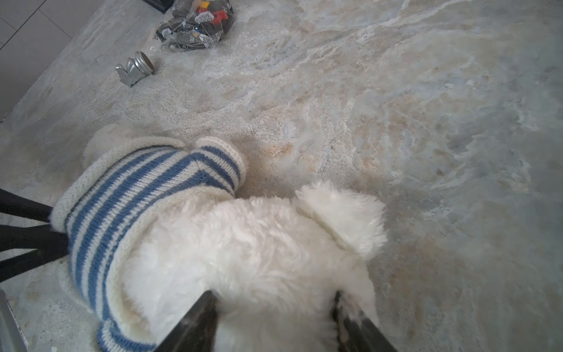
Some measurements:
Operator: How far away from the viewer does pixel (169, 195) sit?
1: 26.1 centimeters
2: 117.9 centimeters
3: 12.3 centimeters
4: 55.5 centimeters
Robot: 3
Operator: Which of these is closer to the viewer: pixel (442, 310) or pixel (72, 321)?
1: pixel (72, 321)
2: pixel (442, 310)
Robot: 2
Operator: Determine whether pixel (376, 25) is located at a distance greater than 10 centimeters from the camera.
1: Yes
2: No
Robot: 1
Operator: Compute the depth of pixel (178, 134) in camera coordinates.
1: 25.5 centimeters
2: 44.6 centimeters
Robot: 1
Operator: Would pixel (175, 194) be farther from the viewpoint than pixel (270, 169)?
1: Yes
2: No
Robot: 2
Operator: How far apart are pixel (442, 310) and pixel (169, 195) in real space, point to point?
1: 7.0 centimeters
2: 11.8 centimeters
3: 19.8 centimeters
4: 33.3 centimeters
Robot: 3
